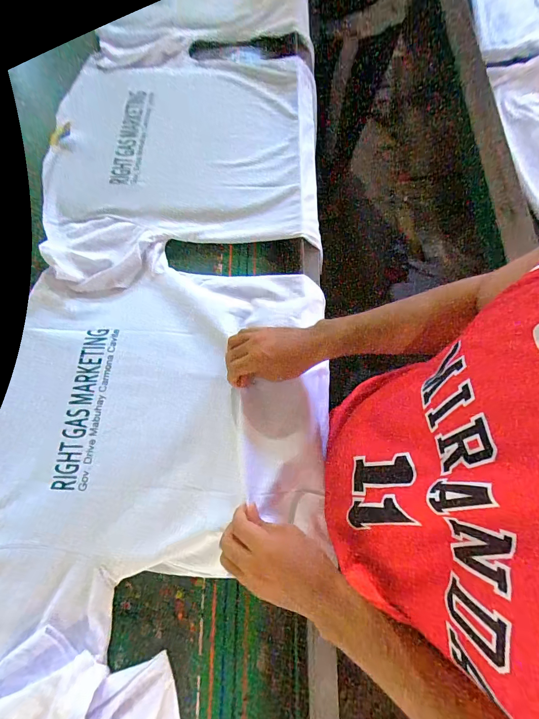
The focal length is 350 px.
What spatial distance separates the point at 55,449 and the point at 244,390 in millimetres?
290

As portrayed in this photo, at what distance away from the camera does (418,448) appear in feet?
1.031

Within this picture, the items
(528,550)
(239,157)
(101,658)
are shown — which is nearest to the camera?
(528,550)

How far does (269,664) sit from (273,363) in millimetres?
417

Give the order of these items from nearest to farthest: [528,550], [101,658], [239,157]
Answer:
[528,550], [101,658], [239,157]

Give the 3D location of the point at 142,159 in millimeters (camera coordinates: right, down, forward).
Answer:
(-244, -384, 667)

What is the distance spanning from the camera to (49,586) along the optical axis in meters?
0.468

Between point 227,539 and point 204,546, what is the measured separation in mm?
80

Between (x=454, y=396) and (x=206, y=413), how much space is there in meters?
0.339

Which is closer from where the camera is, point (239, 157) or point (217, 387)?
point (217, 387)

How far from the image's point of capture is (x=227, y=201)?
26.56 inches

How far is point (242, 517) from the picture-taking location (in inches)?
16.02

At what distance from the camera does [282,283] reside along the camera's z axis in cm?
60.6

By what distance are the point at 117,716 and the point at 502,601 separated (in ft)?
1.651

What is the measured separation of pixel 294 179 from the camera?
664mm

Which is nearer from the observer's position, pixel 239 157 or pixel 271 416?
pixel 271 416

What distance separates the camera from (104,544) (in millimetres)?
472

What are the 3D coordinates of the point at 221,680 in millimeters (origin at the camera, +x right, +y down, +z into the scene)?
(-64, 430, 464)

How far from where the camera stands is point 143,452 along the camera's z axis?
49.7cm

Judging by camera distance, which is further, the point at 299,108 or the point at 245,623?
the point at 299,108

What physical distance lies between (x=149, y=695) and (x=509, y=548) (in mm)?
495

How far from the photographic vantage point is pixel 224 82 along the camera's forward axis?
0.731 metres

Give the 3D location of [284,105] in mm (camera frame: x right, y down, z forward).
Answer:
(30, -523, 717)
